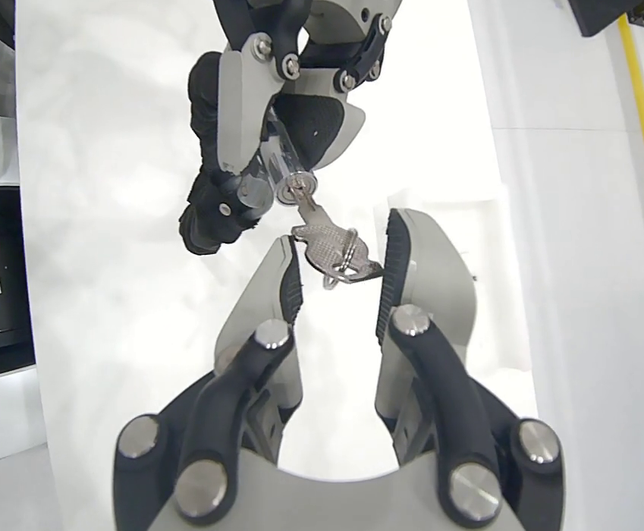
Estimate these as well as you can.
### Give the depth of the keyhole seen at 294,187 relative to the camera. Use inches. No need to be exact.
Approximately 6 in.

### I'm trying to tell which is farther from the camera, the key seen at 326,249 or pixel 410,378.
The key seen at 326,249.

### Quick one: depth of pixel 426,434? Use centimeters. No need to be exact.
Approximately 7 cm.

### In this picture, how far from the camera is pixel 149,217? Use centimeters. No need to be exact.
Approximately 39 cm.

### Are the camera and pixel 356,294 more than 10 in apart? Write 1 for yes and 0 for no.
1

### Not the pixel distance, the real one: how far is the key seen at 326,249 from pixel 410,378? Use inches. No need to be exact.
Approximately 2 in.

